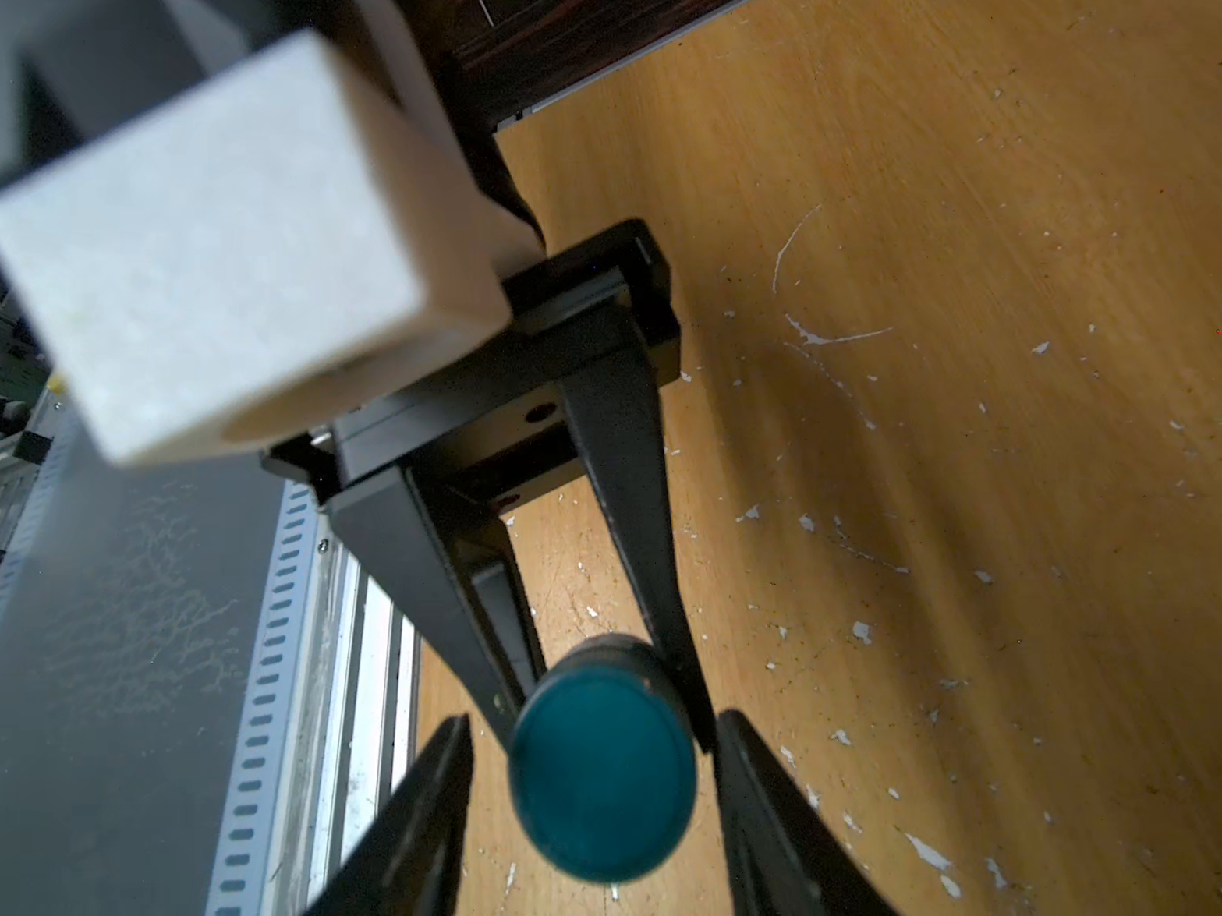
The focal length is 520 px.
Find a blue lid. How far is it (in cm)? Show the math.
Position in the image: (603, 748)
Edge pixels: (509, 773), (696, 773)
Apparent size = 696 - 509 = 187 px
Physical size ≈ 3.0 cm
Depth = focal length * physical size / apparent size = 520 * 3.0 / 187 = 8.3 cm
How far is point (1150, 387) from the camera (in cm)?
22.1
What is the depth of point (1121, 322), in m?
0.23
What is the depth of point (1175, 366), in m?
0.22
